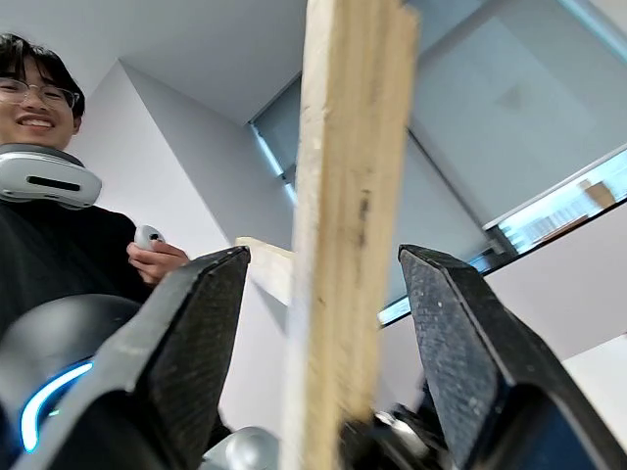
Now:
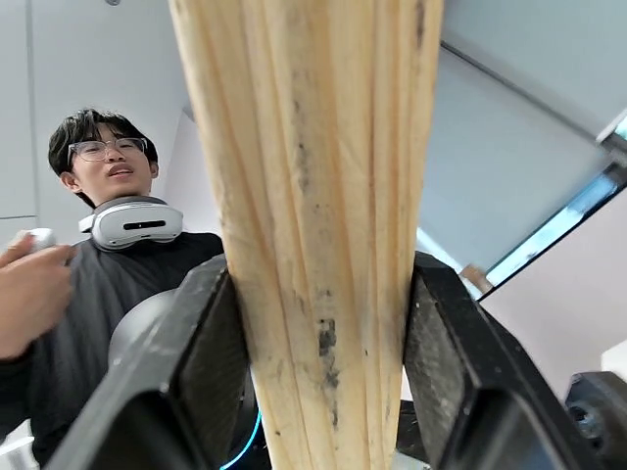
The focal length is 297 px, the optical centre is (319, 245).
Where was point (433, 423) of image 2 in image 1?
on the gripper
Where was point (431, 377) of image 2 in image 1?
on the gripper
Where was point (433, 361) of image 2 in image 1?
on the gripper
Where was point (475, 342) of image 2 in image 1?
on the gripper
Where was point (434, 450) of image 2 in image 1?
on the gripper
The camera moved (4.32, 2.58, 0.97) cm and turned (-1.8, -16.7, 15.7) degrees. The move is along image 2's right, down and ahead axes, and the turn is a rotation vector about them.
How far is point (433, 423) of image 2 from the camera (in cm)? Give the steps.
In image 1: it moves with the camera, so can't triangulate
Estimated depth ≈ 6.4 cm
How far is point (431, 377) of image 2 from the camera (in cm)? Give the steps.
In image 1: it moves with the camera, so can't triangulate
Estimated depth ≈ 6.4 cm
